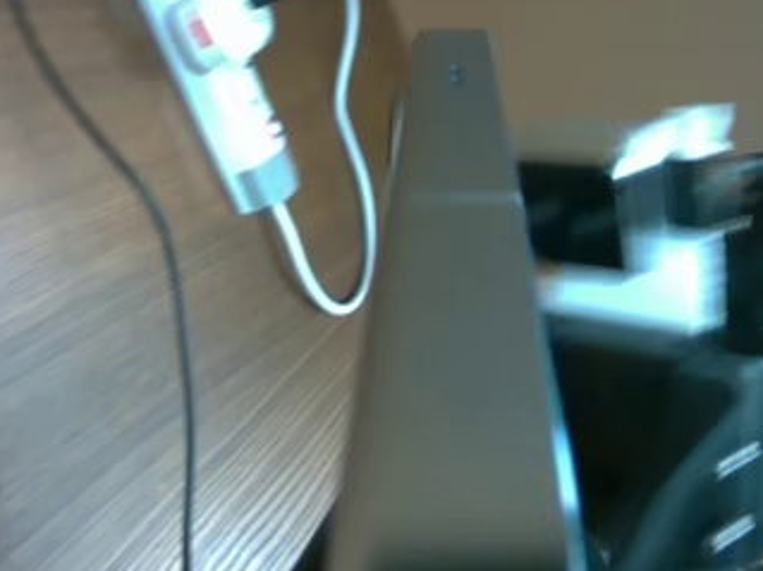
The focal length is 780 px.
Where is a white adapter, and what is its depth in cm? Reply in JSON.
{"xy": [214, 29], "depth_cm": 47.5}
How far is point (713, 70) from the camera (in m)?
0.806
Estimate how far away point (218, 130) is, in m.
0.516
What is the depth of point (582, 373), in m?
0.225
